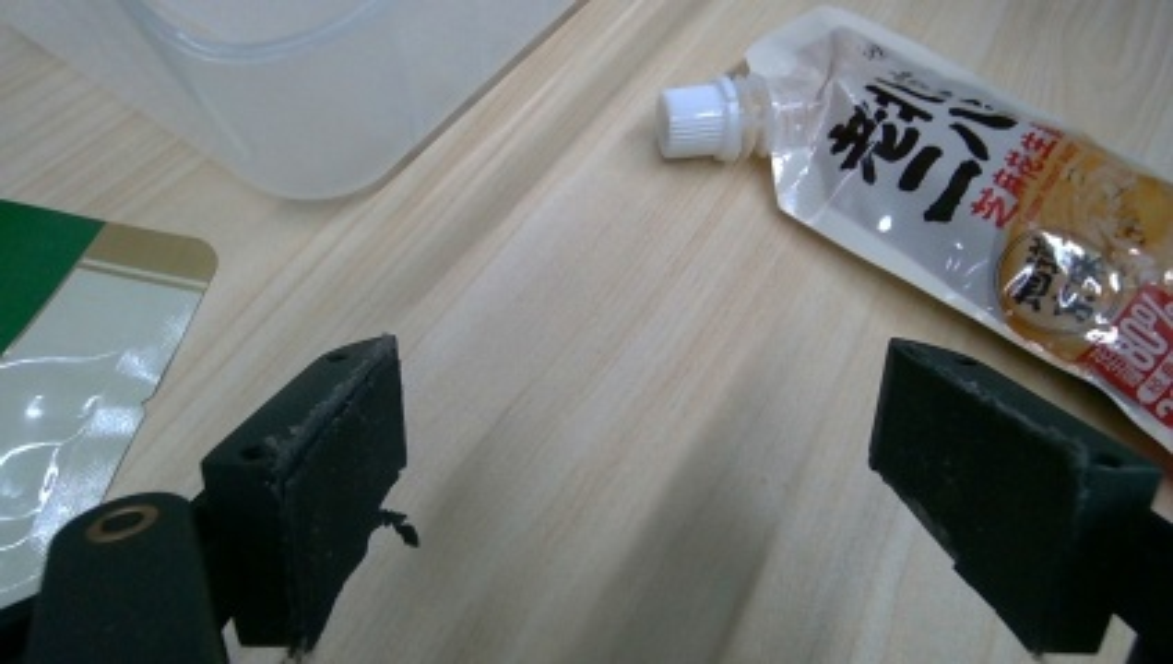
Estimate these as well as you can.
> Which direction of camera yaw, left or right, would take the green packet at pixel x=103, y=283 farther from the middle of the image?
Right
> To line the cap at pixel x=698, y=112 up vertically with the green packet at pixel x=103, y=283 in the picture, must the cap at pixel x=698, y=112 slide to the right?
No
